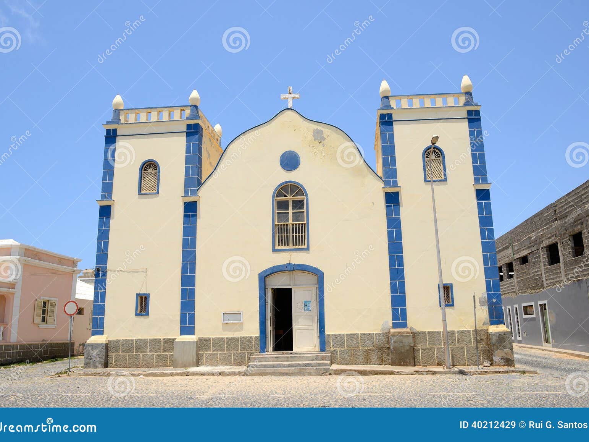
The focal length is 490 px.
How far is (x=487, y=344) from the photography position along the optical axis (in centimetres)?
1437

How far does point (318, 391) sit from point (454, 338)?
6070mm

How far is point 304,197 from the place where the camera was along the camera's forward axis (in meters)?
15.8

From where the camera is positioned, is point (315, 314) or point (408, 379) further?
point (315, 314)

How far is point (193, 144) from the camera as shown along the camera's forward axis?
16.5m

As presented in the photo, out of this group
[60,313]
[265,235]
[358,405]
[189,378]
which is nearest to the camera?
[358,405]

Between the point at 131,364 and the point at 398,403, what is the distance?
966 centimetres

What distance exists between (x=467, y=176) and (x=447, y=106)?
245cm

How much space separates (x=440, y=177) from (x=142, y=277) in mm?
9964

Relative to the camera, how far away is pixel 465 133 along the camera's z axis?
52.3ft

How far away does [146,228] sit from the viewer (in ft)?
52.4

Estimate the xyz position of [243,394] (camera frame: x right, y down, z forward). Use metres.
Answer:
(-1.01, 3.44, 9.75)

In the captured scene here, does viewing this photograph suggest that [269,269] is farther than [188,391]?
Yes

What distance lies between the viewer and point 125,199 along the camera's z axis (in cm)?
1630

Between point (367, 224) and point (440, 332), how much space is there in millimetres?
3881

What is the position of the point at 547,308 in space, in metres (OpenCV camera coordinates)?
(11.61, 4.03, 22.63)

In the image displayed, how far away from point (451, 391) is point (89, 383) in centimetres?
886

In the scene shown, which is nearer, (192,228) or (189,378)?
(189,378)

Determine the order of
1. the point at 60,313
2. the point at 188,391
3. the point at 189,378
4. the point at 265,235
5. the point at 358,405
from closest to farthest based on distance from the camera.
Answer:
the point at 358,405
the point at 188,391
the point at 189,378
the point at 265,235
the point at 60,313

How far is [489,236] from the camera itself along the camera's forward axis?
49.3 feet

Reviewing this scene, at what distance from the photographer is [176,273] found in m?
15.5

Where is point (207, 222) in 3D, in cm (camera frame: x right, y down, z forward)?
(-282, 4, 1589)

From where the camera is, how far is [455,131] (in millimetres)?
15979
